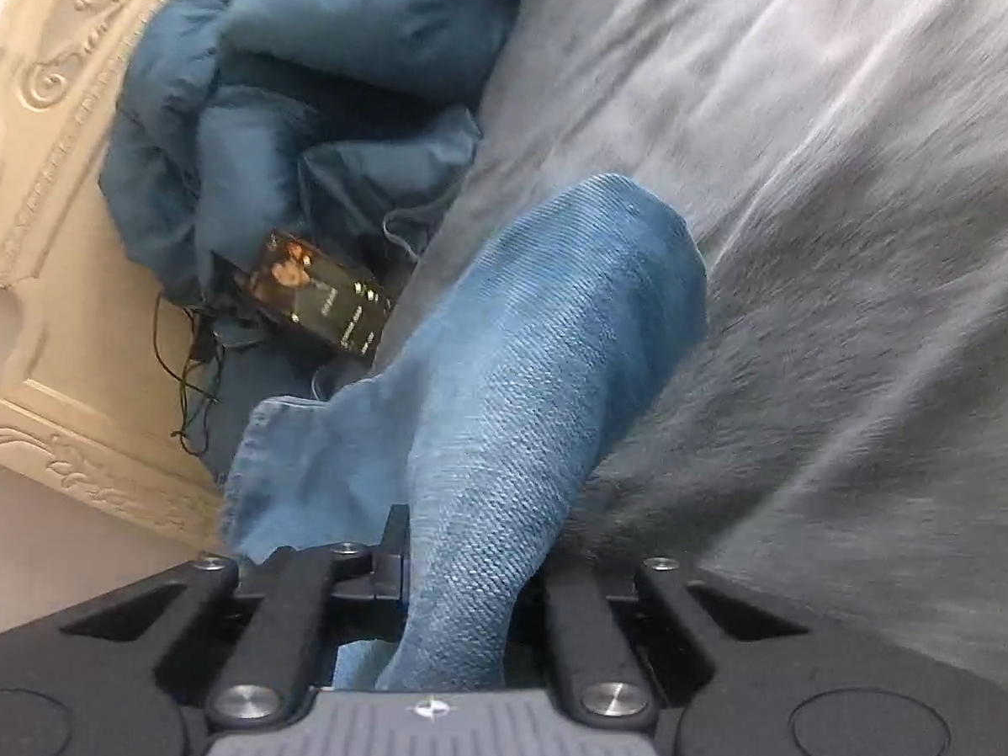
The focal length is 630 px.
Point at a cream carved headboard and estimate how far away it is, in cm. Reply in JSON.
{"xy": [84, 413], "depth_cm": 88.4}
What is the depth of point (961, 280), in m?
0.115
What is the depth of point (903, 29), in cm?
14.8
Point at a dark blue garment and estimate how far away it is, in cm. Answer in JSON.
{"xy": [304, 90], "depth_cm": 62.1}
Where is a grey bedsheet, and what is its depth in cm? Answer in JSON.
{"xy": [827, 22], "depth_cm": 18.8}
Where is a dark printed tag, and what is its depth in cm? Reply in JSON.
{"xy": [294, 280], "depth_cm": 58.3}
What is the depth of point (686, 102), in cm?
27.1
